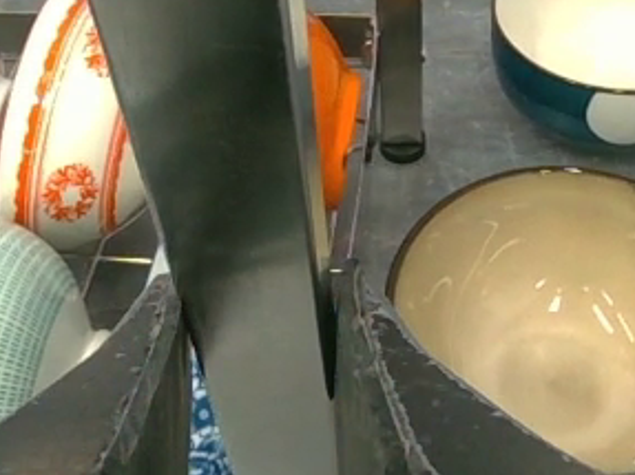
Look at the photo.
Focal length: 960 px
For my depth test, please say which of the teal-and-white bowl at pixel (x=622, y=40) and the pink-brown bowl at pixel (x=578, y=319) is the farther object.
The teal-and-white bowl sits farther back.

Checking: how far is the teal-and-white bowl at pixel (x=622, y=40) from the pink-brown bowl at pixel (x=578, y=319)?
They're about 156 millimeters apart.

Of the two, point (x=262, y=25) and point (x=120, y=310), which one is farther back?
Farther: point (x=120, y=310)

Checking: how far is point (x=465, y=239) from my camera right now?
That's 377 millimeters.

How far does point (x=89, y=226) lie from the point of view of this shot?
It's 359 millimeters away.

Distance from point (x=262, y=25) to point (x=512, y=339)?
Just about 316 millimeters.

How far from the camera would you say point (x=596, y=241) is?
Point (x=596, y=241) sits about 378 millimeters away.

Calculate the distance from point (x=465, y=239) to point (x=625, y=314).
About 68 millimeters, straight-line.

